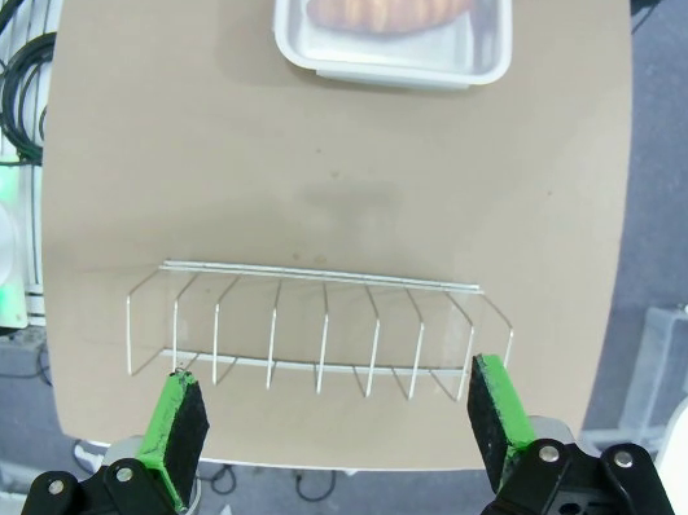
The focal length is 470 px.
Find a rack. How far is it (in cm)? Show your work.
Position in the image: (276, 320)
Edges: (314, 384), (323, 271)
Span in the image = √((323 - 314)² + (384 - 271)²) = 113 px
Real span ≈ 11.1 cm
Depth = focal length × real span / span in the image = 470 × 11.1 / 113 = 46.2 cm
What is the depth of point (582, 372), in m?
0.451
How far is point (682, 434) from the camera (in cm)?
51.8
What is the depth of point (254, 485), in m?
1.496
